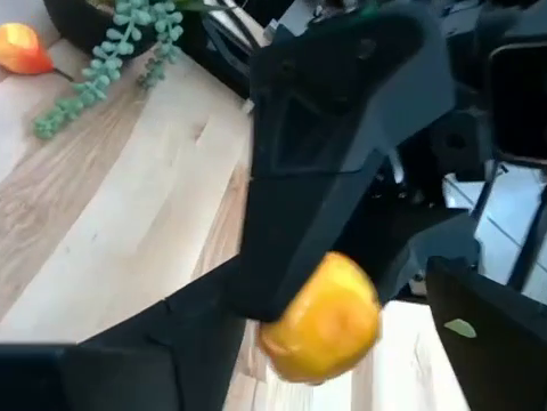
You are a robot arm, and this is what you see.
Q1. Is the fruit at pixel [316, 343] positioned less than 5 centimeters from the arm's fingertips? Answer yes or no.
A1. Yes.

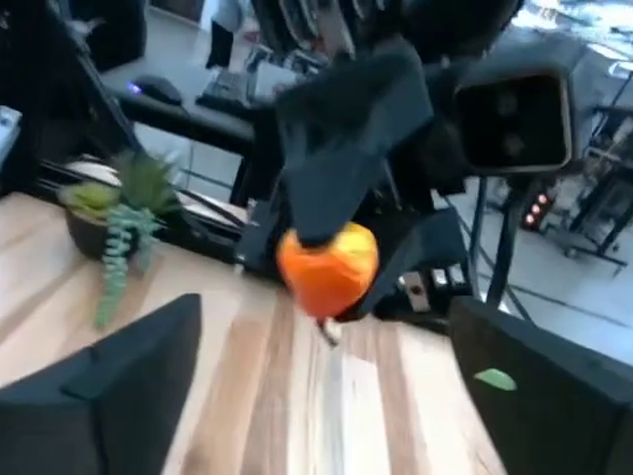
Q2. Is the spiky green potted plant at pixel [115, 215] positioned less than 60 centimeters from the arm's fingertips? Answer yes or no.
A2. Yes.

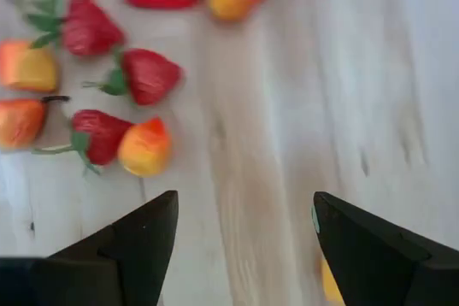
Q3. Is the red strawberry at pixel [98, 132] positioned less than 4.7 centimeters from the arm's fingertips? Answer yes or no.
A3. No.

